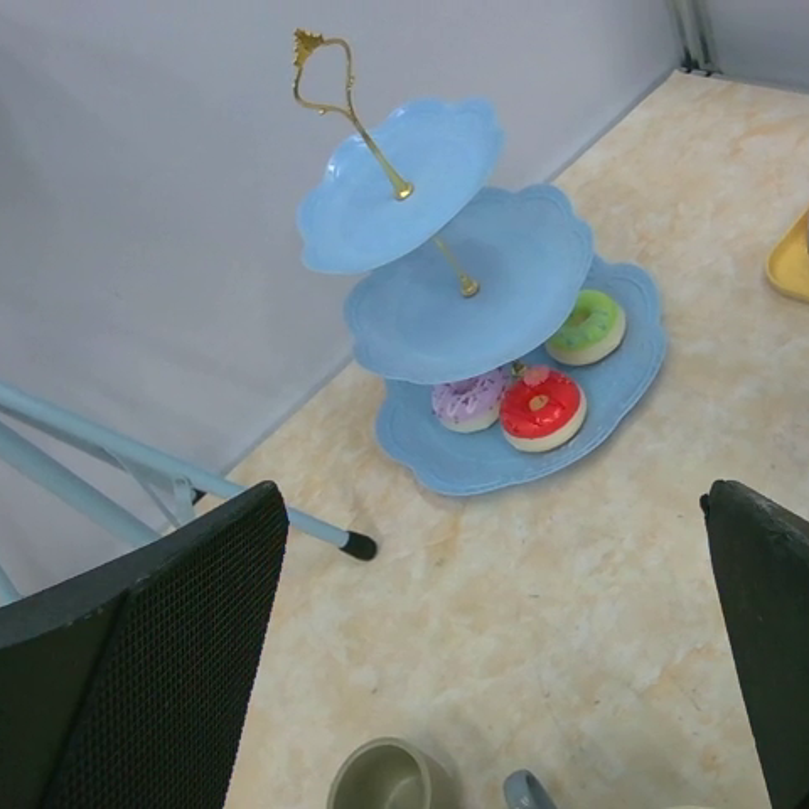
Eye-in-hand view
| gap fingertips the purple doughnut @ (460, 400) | 0.445 meters |
